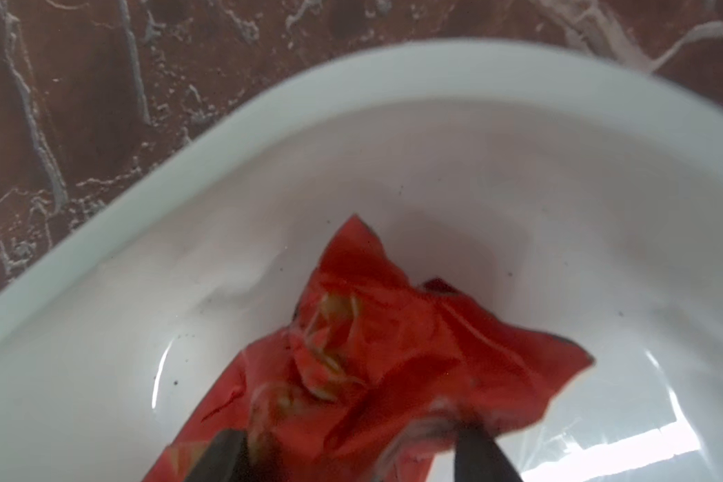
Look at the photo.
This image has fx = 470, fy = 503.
What lateral and vertical jog brings the TCP onto the line toward the red tea bag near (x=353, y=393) (cm)?
Answer:
right 0.0 cm; up 2.0 cm
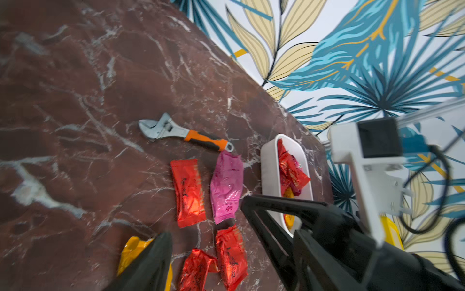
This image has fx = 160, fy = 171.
What lateral and vertical jog brings the TCP onto the line toward the red tea bag near (x=201, y=264) (cm)?
Answer:
left 4.7 cm; down 17.6 cm
